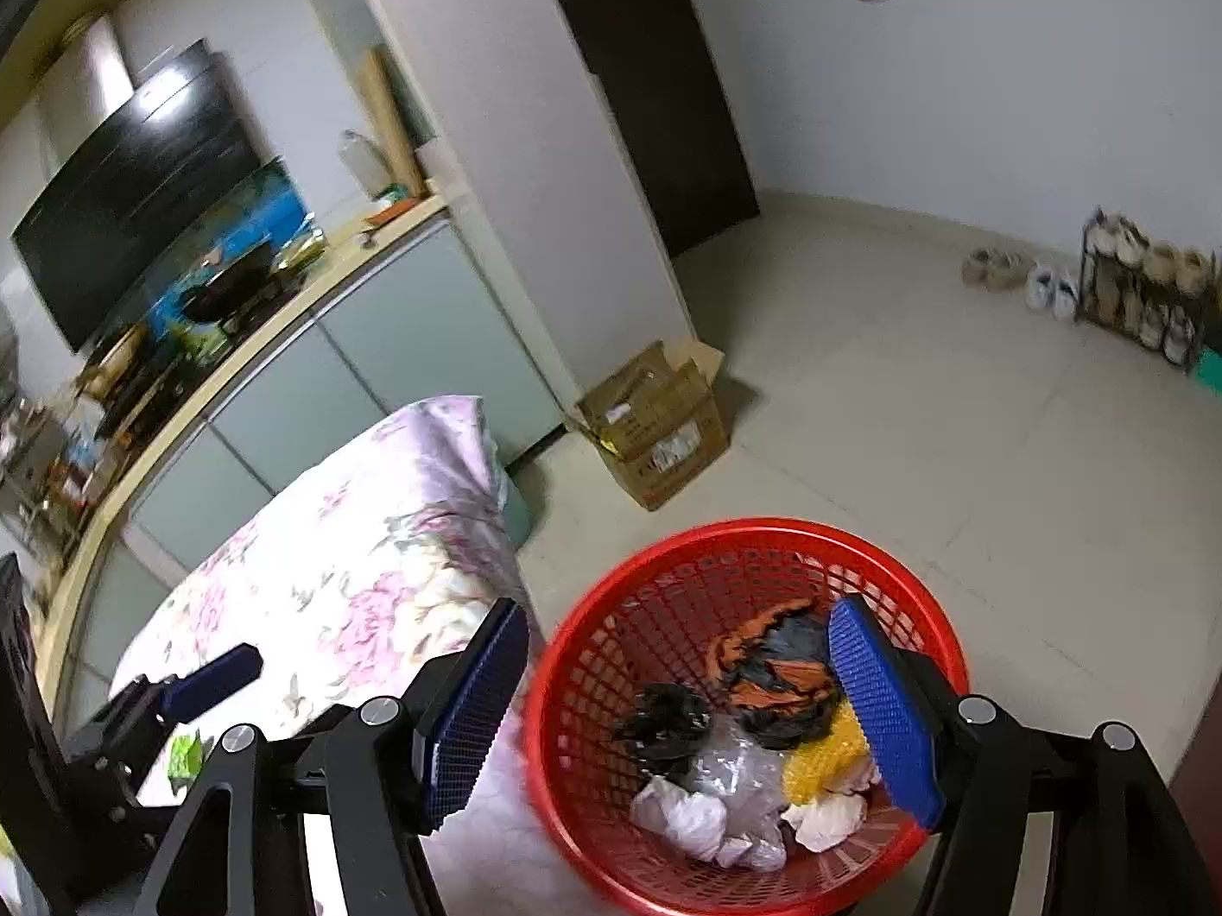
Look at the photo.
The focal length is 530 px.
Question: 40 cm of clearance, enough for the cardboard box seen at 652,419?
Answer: yes

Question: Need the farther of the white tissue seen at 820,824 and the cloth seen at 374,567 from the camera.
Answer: the cloth

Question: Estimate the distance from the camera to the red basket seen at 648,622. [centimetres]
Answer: 29.6 cm

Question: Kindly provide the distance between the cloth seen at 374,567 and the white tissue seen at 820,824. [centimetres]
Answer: 34.4 cm

